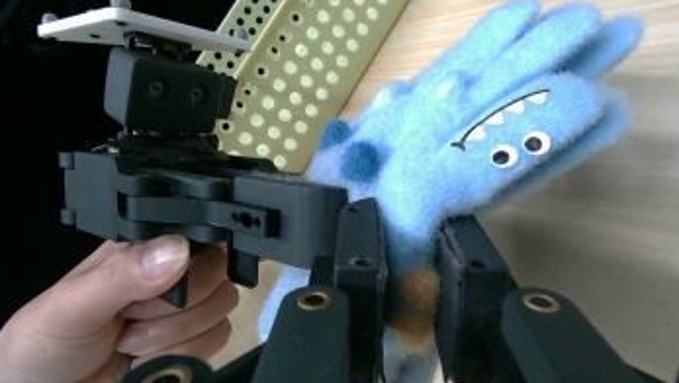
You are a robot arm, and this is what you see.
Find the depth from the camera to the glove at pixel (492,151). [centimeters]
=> About 9.0cm.
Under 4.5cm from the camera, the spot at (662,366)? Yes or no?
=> no
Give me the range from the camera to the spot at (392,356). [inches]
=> The depth is 3.5in.
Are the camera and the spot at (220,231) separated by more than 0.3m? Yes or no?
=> no
